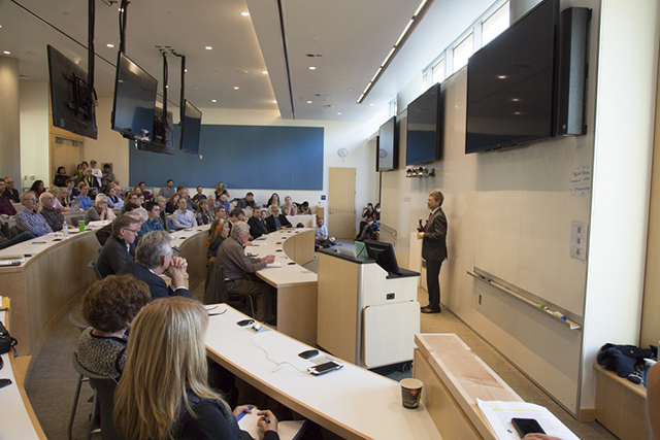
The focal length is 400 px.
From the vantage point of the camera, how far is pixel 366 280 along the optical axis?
10.8 feet

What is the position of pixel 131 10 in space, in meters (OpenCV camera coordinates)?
(-2.70, -2.85, 5.45)

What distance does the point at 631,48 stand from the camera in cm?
274

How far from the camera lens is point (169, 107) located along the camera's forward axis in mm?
13000

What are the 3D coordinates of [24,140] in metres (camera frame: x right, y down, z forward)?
(-8.15, -2.12, 10.69)

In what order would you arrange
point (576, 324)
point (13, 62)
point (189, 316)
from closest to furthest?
point (189, 316), point (576, 324), point (13, 62)

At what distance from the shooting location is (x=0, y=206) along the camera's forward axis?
711cm

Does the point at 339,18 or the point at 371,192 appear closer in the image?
the point at 339,18

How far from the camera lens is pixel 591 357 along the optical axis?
9.39 feet

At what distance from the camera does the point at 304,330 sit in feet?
13.2

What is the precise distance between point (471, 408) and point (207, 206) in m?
9.48

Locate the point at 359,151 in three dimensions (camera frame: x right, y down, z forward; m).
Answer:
(1.00, -2.31, 13.62)

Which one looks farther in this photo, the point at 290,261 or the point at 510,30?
the point at 290,261

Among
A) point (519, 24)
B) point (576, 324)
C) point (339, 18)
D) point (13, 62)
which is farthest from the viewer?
point (13, 62)

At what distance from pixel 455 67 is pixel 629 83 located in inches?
139

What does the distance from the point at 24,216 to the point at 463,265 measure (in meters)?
6.14

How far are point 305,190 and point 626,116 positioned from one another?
11143mm

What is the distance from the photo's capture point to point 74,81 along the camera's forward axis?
185 inches

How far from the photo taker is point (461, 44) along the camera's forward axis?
18.5 feet

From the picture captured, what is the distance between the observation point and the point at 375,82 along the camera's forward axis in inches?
313

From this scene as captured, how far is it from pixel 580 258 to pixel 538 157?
3.20 ft

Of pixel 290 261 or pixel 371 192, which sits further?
pixel 371 192

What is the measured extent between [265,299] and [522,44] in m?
3.41
